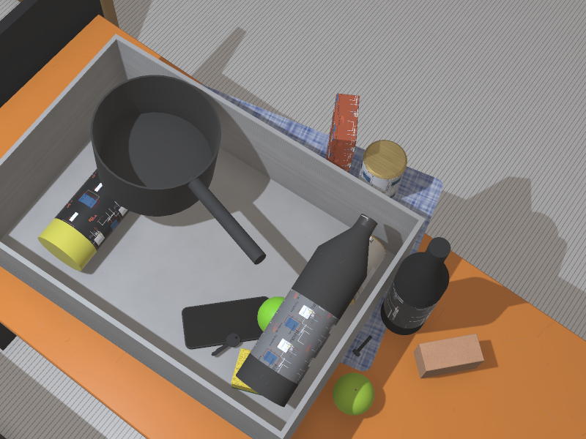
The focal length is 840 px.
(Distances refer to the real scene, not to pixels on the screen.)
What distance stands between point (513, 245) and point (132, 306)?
1.311 m

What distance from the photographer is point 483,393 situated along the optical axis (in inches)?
53.61

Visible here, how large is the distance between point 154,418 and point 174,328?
14.6 cm

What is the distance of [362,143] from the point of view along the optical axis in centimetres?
246.5

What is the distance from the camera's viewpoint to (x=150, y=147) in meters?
1.407

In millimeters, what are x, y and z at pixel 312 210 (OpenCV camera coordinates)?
(34, -16, 1474)

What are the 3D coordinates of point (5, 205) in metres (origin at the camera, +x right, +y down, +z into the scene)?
(-0.472, -0.022, 1.378)

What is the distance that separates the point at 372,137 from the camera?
247.4 centimetres

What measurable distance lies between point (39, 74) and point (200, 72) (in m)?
1.009

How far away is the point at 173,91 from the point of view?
1.370 m

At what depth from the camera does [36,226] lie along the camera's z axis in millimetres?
1438

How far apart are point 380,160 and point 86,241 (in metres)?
0.500

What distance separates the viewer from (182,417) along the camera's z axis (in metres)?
1.325

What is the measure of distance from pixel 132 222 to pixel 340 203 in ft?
1.185

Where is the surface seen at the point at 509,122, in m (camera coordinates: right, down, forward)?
(0.649, -0.291, 2.516)

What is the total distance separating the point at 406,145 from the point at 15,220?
52.45 inches

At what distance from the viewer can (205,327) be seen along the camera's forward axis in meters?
1.372

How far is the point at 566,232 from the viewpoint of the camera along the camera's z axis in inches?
93.70
